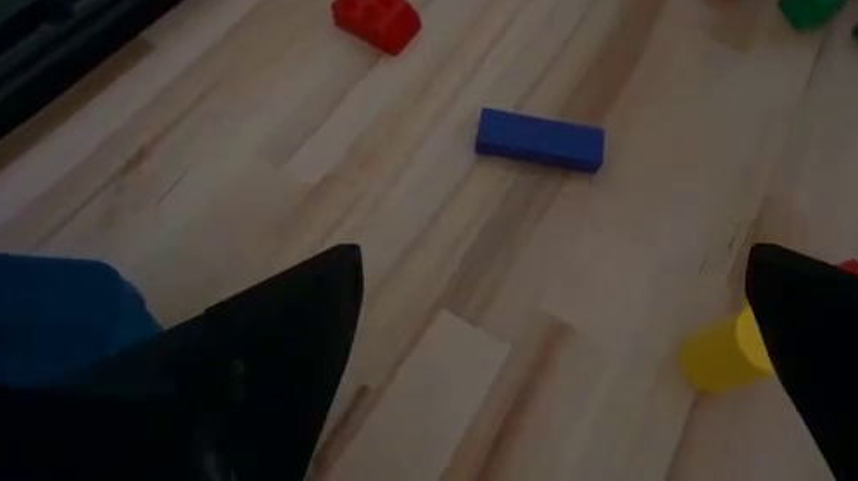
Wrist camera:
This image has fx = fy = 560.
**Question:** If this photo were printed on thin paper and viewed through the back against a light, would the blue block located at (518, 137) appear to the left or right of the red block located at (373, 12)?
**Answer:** left

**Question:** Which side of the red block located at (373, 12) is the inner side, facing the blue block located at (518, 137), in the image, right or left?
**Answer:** right

